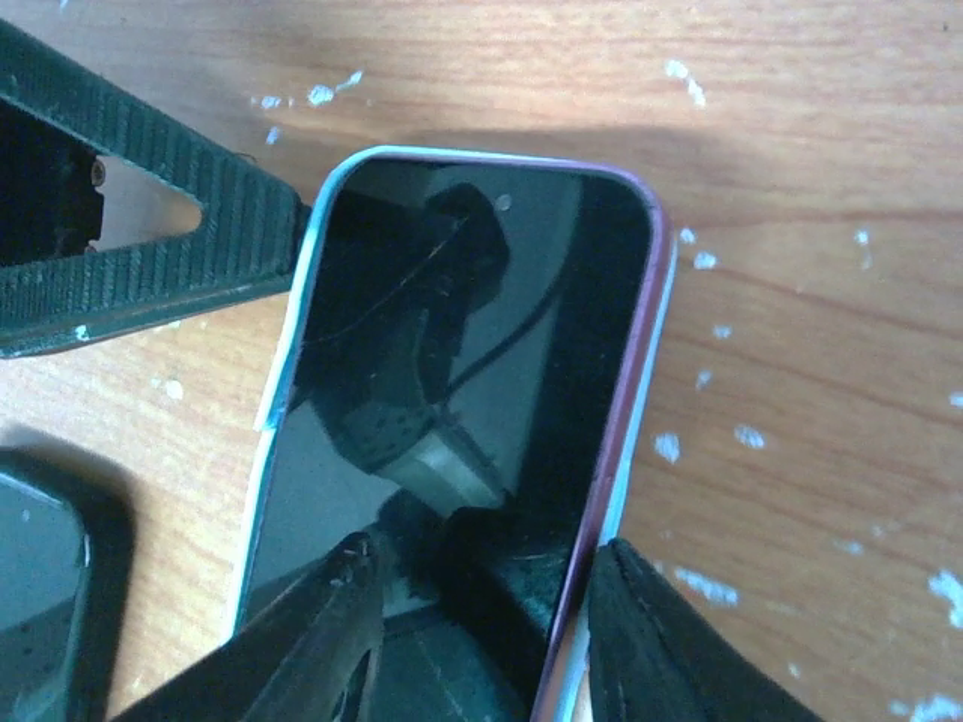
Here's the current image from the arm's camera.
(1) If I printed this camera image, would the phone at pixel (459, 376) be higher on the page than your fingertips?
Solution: Yes.
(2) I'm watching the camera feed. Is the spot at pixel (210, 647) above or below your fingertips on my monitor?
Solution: The spot at pixel (210, 647) appears below the fingertips in the image.
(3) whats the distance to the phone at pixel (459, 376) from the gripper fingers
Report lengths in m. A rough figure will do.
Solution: 0.03 m from the fingertips.
